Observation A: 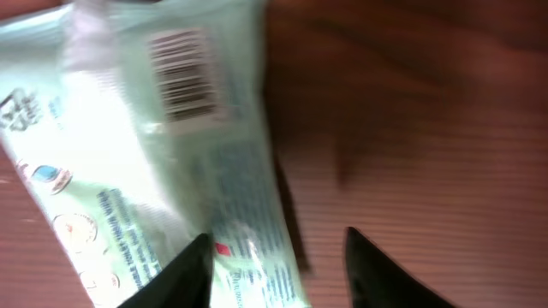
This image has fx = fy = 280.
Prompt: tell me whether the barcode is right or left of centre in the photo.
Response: Left.

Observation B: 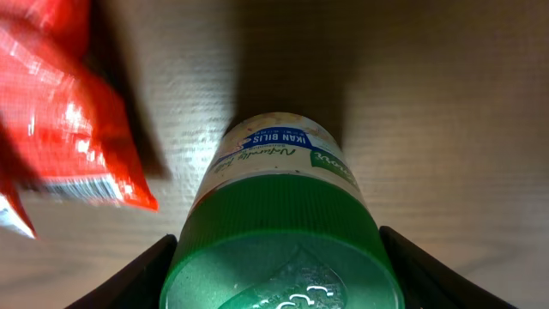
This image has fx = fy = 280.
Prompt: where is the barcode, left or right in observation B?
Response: Left.

